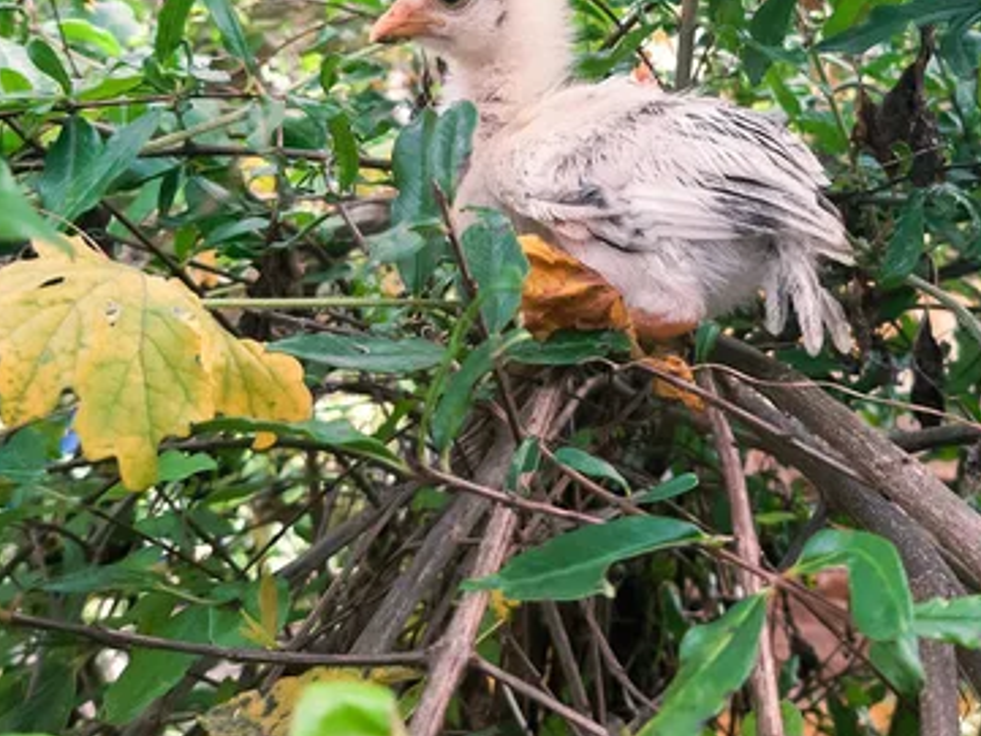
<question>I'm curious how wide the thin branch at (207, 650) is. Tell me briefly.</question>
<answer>0.3 centimeters or so.</answer>
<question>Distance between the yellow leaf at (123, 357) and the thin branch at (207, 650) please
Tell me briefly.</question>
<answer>About 7.6 centimeters, straight-line.</answer>
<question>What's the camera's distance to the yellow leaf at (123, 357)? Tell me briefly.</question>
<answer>Its depth is about 40.3 centimeters.</answer>
